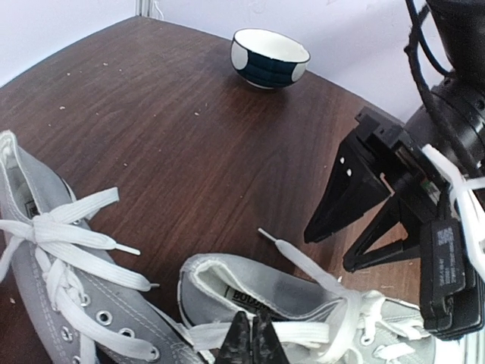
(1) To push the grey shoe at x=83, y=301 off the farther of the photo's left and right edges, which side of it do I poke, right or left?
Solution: Left
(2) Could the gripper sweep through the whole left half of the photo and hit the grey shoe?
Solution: Yes
